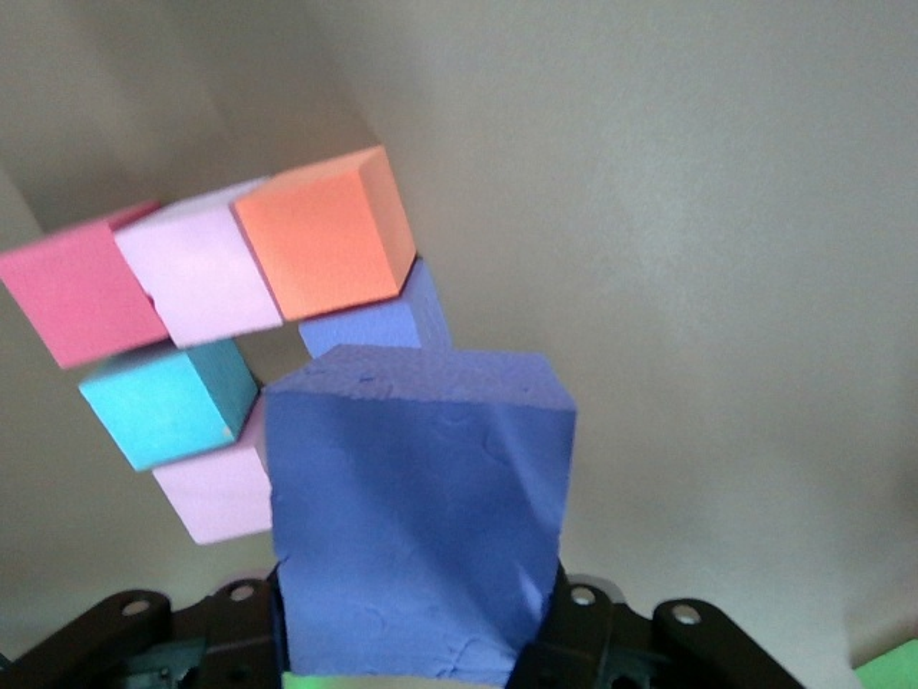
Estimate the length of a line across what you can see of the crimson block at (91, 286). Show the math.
Real span: about 6.5 cm
Opposite edges: (74, 228), (112, 354)
Apparent span = sqrt((112 - 74)^2 + (354 - 228)^2) = 132 px
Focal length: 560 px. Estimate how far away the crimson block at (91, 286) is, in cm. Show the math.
Depth = focal length * real span / apparent span = 560 * 6.5 / 132 = 27.6 cm
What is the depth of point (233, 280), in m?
0.263
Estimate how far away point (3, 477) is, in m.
0.412
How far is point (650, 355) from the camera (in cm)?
33.5
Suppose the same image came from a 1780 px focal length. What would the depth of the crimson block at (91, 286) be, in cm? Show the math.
Depth = focal length * real span / apparent span = 1780 * 6.5 / 132 = 87.7 cm
